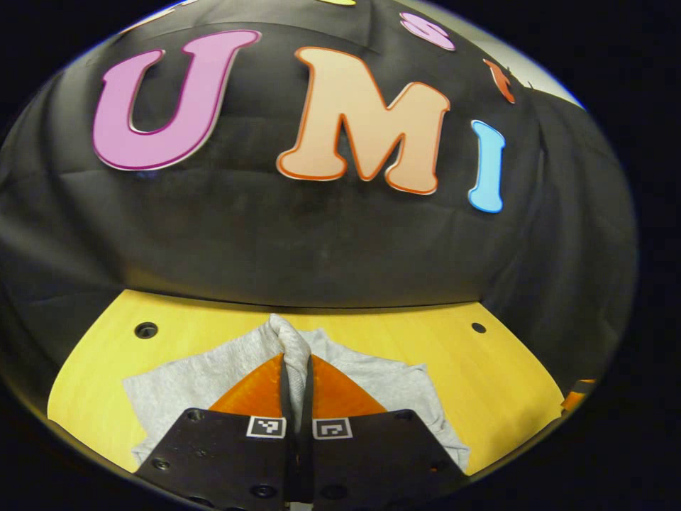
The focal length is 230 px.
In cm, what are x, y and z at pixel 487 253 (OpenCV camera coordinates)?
(43.1, -1.0, 56.0)

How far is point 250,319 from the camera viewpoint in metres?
0.430

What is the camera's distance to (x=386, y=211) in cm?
42.5

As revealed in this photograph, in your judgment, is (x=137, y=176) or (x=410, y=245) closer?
(x=137, y=176)

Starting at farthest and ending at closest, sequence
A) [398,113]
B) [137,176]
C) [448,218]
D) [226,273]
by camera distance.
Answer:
[448,218] > [226,273] > [398,113] > [137,176]

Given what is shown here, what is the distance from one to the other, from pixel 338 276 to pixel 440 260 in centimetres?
25.2

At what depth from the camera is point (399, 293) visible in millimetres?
531

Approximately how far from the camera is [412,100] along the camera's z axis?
32.1 cm

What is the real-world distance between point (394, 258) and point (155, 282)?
513 mm

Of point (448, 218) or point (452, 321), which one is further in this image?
point (452, 321)

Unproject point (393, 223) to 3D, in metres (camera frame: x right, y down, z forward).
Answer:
(0.107, -0.071, 0.441)

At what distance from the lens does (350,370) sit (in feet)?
1.123

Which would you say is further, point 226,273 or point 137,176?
point 226,273

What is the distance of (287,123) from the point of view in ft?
0.945

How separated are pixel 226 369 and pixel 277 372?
0.757 feet

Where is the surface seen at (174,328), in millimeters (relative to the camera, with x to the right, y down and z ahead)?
(-314, 163, 329)

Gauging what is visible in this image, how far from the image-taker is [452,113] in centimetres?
34.8

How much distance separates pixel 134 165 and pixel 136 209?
0.091m

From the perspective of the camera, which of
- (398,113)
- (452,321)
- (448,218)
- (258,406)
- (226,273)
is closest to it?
(258,406)

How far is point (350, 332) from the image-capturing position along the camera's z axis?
1.508 feet

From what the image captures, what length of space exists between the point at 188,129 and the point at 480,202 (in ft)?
2.001

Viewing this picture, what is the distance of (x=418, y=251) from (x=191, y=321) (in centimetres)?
50.5

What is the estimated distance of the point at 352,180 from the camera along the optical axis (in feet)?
1.222
